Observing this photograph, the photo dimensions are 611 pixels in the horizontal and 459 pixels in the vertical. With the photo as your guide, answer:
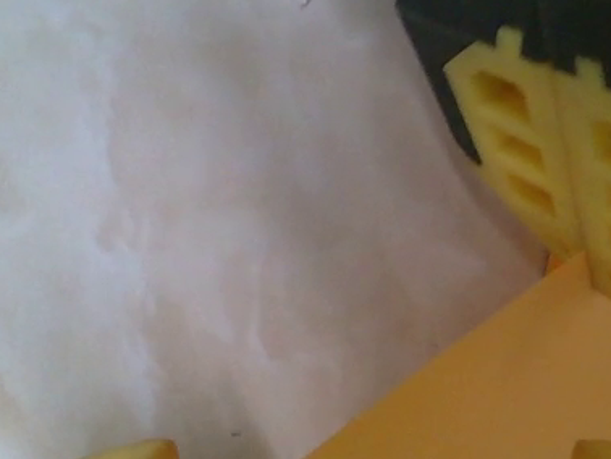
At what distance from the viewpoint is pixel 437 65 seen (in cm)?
9.0

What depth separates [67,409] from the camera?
0.117 m

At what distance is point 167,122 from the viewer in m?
0.130

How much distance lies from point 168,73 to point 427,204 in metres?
0.061

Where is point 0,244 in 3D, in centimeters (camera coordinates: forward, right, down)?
(11.9, -5.4, 0.3)

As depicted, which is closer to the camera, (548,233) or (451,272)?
(548,233)

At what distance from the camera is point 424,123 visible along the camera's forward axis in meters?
0.144

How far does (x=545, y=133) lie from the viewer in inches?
3.24

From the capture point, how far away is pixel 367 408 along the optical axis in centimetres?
13.0

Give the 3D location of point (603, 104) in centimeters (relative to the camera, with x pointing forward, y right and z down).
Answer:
(6.6, 3.2, -1.4)

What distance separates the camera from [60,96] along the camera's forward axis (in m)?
0.126

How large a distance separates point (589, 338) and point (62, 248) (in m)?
0.107

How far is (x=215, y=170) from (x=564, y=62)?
0.080m

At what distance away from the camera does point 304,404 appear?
127mm

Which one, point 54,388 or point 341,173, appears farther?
point 341,173

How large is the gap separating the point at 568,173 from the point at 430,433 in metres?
0.063

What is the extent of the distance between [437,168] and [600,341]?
0.052 m

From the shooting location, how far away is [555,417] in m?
0.129

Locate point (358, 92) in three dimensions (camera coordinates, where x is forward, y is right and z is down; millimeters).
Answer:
(142, 12, -30)

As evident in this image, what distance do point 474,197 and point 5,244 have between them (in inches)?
3.79
